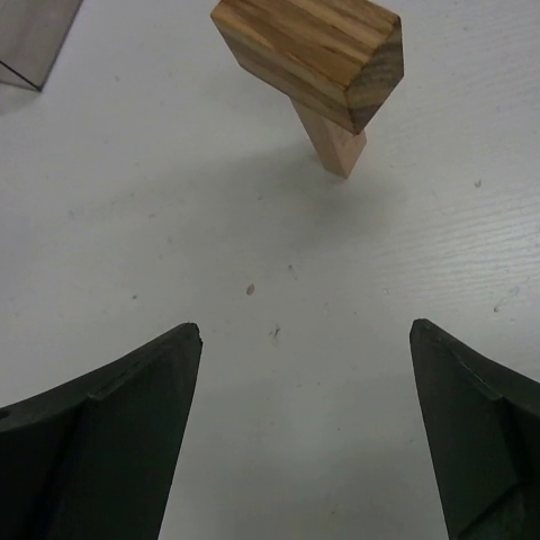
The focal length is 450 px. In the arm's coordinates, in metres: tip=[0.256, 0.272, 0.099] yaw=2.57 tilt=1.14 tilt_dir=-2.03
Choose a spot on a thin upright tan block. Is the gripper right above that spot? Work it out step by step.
Thin upright tan block: pixel (336, 142)
Where the gripper would land: (348, 348)
Error right in the image ≈ 0.005 m (measured parallel to the ground, though from here the point appears left of the landing spot)
Error up in the image ≈ 0.091 m
Image right, in the arm's axes = (cos(yaw), sin(yaw)) = (cos(2.57), sin(2.57)) = (-0.841, 0.541)
Image up, in the arm's axes = (-sin(yaw), cos(yaw)) = (-0.541, -0.841)
Move = error right × image right + error up × image up = 0.005 × (-0.841, 0.541) + 0.091 × (-0.541, -0.841) = (-0.053, -0.074) m
Target = tip + move = (0.256, 0.272) + (-0.053, -0.074) = (0.203, 0.198) m
Length of the move = √((-0.053)² + (-0.074)²) = 0.091 m
Lined up (within 0.02 m)? 0.091 ≥ 0.02, so no
